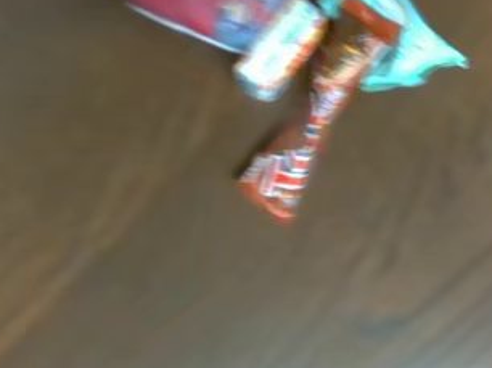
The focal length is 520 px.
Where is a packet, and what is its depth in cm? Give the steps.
Pixel: (365, 32)
Opposite edges: (260, 207), (375, 11)
Size in pixels = sqrt((375 - 260)**2 + (207 - 11)**2) = 227 px
True size ~ 17.0 cm
Depth = focal length * true size / size in pixels = 520 * 17.0 / 227 = 38.9 cm
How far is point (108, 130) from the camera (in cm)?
44.0
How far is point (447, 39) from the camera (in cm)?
41.5
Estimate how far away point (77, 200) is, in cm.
43.7
